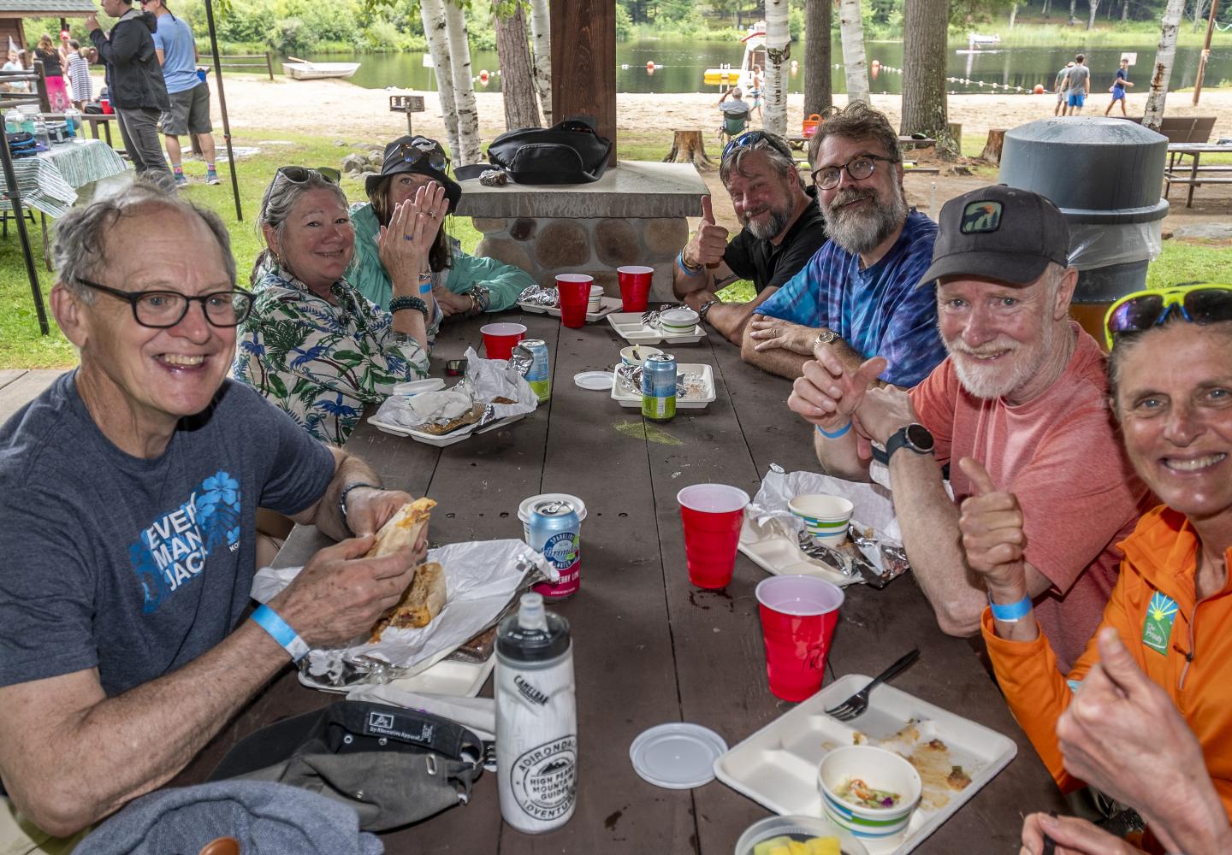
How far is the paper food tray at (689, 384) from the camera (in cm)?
293.2
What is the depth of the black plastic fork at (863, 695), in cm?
150.3
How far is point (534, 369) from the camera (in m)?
2.93
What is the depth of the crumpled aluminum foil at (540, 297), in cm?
408.6
